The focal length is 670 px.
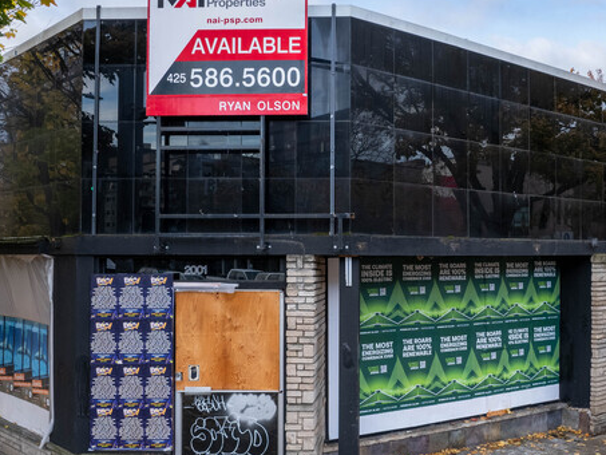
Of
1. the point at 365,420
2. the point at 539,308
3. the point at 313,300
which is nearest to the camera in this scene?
the point at 313,300

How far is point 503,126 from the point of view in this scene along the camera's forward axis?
1020cm

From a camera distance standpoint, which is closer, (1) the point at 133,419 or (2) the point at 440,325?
(1) the point at 133,419

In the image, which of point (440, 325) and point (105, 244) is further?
point (440, 325)

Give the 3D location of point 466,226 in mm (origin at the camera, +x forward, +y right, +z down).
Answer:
(9669, 2421, -11)

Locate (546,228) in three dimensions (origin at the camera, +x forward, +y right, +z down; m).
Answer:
(10.74, 4.06, 0.01)

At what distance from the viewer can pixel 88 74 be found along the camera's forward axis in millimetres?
8772

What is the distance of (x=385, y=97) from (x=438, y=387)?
4.57m

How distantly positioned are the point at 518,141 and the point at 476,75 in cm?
133

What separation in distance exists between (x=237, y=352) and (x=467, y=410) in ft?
14.3

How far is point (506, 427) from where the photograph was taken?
10640 mm

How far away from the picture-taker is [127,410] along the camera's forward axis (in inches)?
327

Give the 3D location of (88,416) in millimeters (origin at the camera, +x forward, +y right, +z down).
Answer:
(8404, -2540, 2282)

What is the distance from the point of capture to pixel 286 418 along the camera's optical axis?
8.09 meters

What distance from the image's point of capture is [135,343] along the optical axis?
836cm

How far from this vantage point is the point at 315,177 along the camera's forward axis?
27.5ft

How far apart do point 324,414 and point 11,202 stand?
220 inches

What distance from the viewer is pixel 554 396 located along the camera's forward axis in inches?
454

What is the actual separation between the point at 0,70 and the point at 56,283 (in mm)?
3993

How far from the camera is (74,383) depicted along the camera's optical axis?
8470 millimetres

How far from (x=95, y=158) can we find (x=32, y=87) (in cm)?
203

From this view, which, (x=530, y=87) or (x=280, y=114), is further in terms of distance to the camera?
(x=530, y=87)

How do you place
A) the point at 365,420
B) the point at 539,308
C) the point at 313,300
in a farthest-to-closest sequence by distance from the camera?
the point at 539,308 → the point at 365,420 → the point at 313,300
